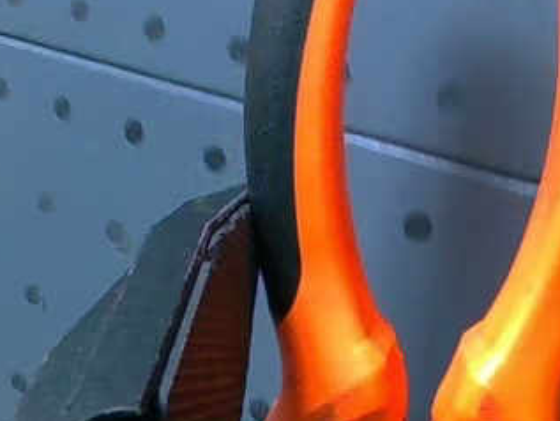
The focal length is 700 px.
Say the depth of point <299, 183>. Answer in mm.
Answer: 84 mm.
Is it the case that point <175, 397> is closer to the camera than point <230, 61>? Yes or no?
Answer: Yes.
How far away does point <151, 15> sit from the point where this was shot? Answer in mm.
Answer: 167 mm.
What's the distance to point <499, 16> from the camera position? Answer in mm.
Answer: 121 mm.
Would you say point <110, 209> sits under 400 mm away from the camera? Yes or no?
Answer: Yes.
